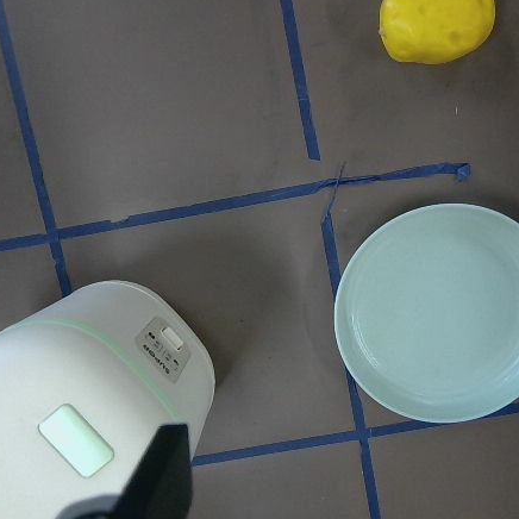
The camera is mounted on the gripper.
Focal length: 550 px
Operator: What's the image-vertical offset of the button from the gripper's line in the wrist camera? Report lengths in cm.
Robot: 8.3 down
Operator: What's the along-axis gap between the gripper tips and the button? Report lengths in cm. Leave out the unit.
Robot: 16.0
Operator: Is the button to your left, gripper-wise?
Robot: Yes.
